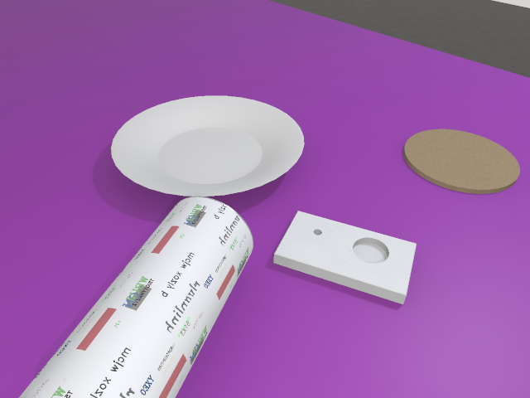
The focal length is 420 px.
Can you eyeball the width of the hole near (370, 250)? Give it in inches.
0.9 in
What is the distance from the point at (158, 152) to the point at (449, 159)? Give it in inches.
9.7 in
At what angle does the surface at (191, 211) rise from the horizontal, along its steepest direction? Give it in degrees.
8 deg
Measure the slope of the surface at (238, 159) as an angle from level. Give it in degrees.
0 deg
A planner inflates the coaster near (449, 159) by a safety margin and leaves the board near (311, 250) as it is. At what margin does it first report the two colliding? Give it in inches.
3.3 in
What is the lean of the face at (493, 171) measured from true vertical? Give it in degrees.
90 deg
